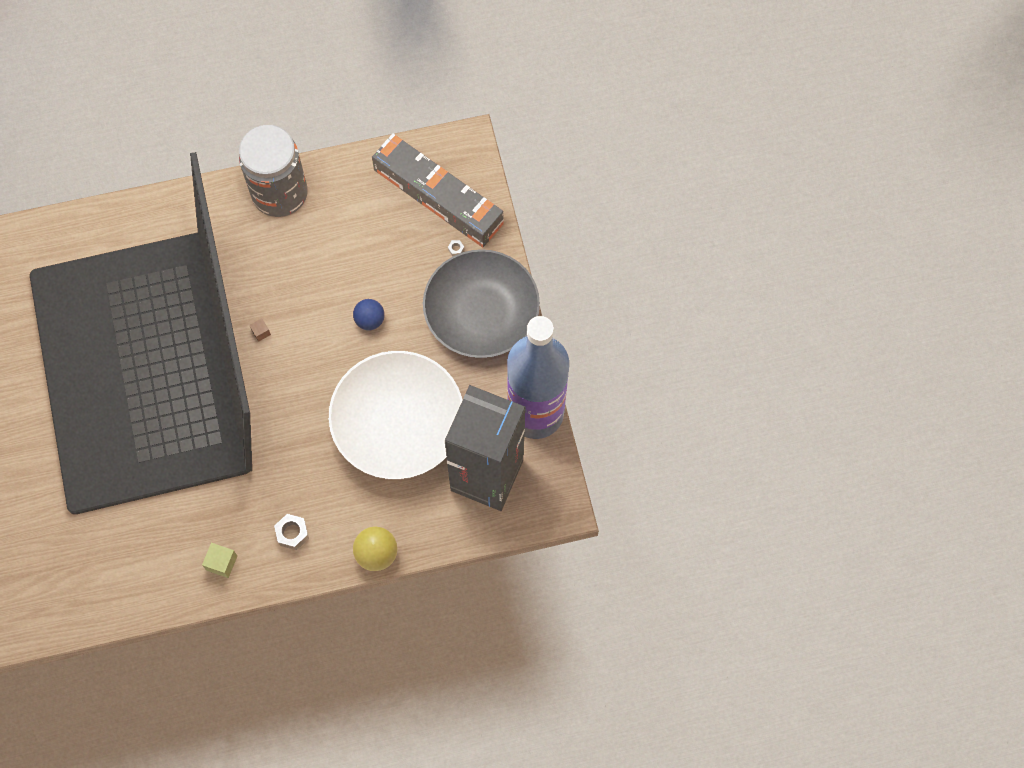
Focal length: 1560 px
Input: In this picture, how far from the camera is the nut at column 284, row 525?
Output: 6.6 feet.
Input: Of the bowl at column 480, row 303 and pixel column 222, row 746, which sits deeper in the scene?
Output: Pixel column 222, row 746.
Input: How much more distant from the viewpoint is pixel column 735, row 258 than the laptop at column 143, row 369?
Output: 2.6 feet.
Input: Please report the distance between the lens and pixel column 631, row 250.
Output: 9.5 feet.
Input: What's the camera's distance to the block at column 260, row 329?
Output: 6.9 feet.
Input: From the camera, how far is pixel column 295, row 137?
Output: 9.8 feet.
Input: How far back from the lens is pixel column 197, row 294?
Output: 7.0 feet.
